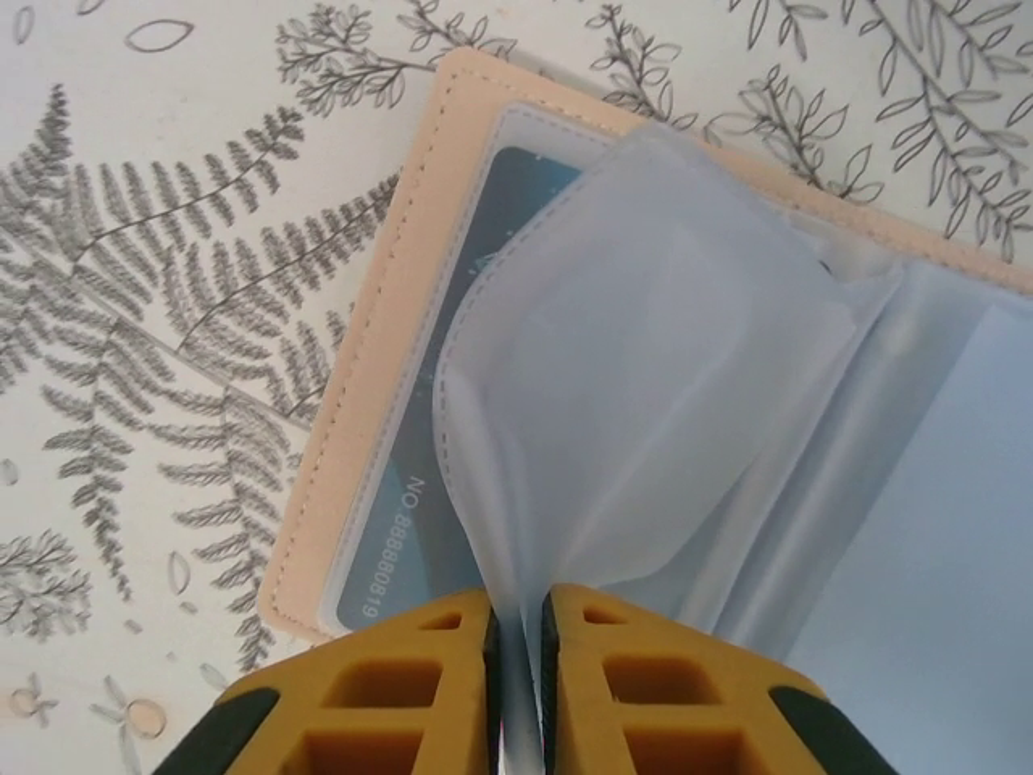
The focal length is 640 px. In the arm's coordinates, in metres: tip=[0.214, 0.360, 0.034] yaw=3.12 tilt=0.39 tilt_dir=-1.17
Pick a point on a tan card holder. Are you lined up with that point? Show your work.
Tan card holder: pixel (372, 323)
Where the gripper would land: (522, 618)
Gap right in the picture: about -0.029 m
Gap up in the picture: about 0.043 m
Picture right, in the arm's axes = (cos(yaw), sin(yaw)) = (cos(3.12), sin(3.12)) = (-1.000, 0.022)
Picture up, in the arm's axes = (-sin(yaw), cos(yaw)) = (-0.022, -1.000)
Move = gap right * picture right + gap up * picture up = -0.029 * (-1.000, 0.022) + 0.043 * (-0.022, -1.000) = (0.028, -0.044) m
New position = tip + move = (0.214, 0.360) + (0.028, -0.044) = (0.242, 0.316) m
Distance to move = sqrt(0.028^2 + (-0.044)^2) = 0.052 m
Lined up (within 0.02 m)? 0.052 >= 0.02, so no
